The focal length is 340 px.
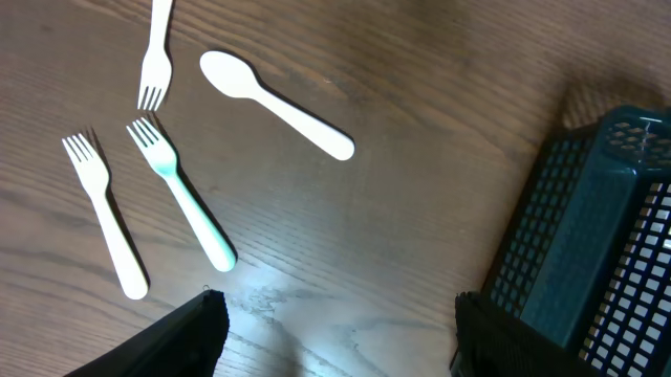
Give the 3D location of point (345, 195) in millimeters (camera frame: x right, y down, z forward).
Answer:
(7, 6, 328)

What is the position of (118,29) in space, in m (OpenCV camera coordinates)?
(-0.202, -0.147, 0.311)

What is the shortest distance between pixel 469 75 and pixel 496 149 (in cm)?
7.5

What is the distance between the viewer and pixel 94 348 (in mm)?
332

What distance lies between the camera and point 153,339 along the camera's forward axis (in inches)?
2.58

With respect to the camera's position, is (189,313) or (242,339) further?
(242,339)

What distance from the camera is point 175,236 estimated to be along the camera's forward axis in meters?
0.33

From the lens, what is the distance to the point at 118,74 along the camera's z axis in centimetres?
31.3

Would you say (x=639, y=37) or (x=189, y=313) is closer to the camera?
(x=189, y=313)

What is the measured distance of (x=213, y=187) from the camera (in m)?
0.32

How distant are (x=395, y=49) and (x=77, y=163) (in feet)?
1.04

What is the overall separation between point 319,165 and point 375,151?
0.06 m

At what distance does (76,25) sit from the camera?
1.015 feet

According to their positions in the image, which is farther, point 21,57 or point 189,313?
point 21,57

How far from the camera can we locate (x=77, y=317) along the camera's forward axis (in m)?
0.33

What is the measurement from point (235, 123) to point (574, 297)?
1.219 ft

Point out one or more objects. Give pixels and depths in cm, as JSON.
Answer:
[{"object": "white spoon", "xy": [281, 108], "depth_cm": 31.7}, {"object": "green basket", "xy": [598, 230], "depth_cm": 33.0}, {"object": "pale green fork", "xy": [185, 199], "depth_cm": 31.9}]

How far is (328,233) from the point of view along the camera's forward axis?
1.083 ft
